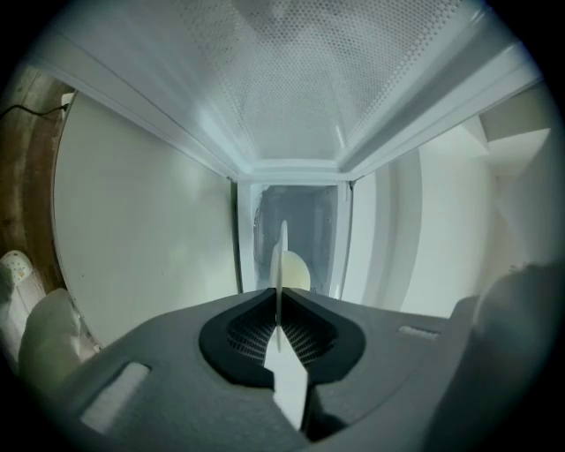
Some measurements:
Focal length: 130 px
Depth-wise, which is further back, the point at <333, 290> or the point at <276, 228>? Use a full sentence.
From the camera's viewpoint, the farther of the point at <333, 290> and the point at <276, 228> is the point at <276, 228>.
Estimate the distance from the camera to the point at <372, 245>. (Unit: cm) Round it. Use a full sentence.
The point at <372, 245> is at a depth of 60cm.
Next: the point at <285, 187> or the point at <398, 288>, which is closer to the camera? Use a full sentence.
Between the point at <285, 187> and the point at <398, 288>, the one more in the foreground is the point at <285, 187>.
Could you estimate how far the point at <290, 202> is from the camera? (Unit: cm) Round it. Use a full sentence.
Seen from the camera, the point at <290, 202> lies at a depth of 51cm.
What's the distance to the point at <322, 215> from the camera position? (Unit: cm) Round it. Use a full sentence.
The point at <322, 215> is at a depth of 44cm.
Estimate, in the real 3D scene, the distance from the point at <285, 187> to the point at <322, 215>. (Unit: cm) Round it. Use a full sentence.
Measured in 3D, the distance from the point at <285, 187> to the point at <322, 215> is 16cm.
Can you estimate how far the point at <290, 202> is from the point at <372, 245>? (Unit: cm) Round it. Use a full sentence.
The real-world distance between the point at <372, 245> and the point at <290, 202> is approximately 49cm.
